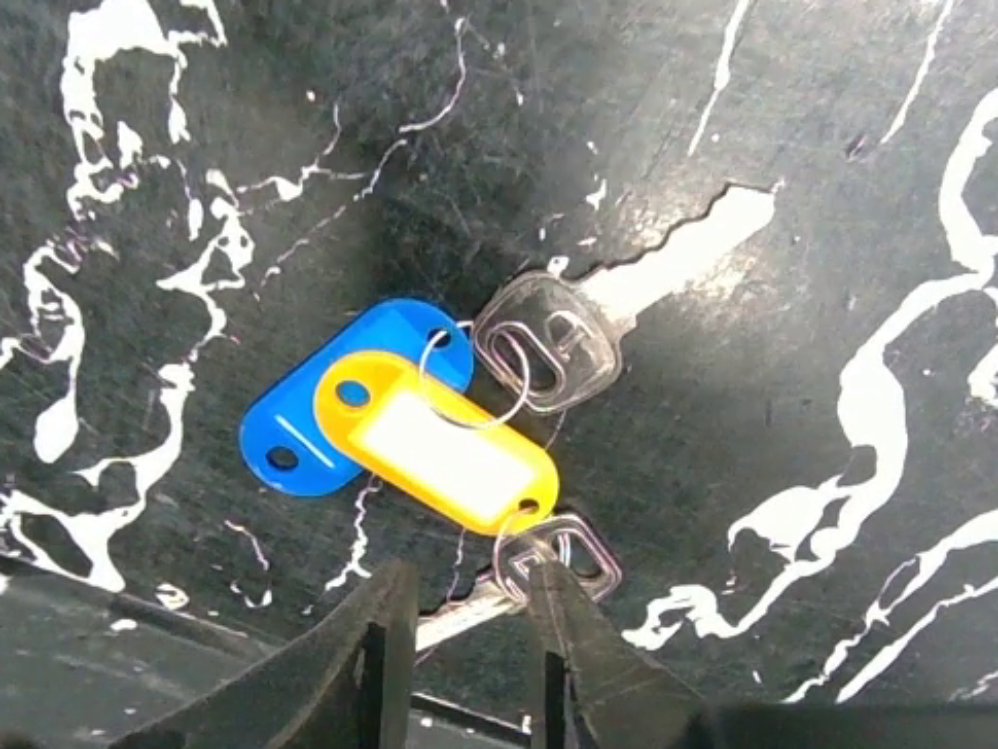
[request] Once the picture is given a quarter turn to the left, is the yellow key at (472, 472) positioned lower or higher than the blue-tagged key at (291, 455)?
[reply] higher
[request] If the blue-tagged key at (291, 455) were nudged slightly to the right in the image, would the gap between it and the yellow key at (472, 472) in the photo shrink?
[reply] yes
